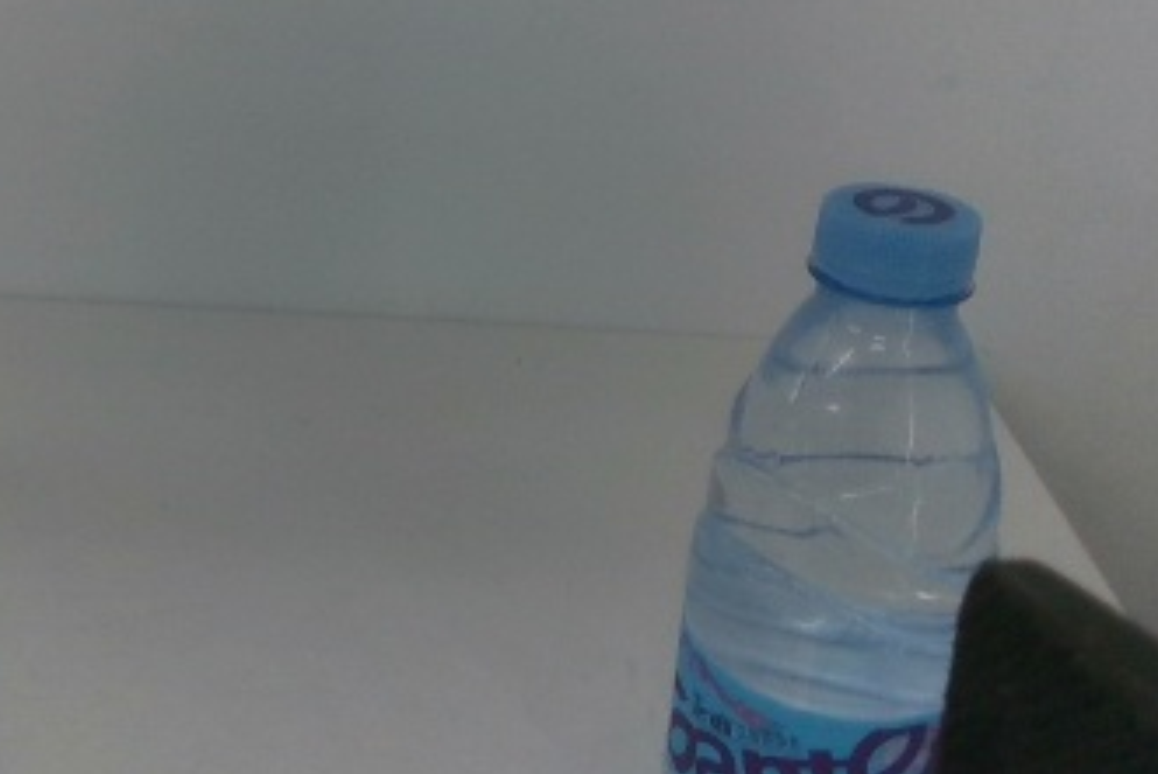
Q: Regarding the picture, is the bottle down or up from the blue cap at 897,236?
A: down
Q: Compared with 7 cm, is the blue cap at 897,236 wider? Answer yes or no.
A: no
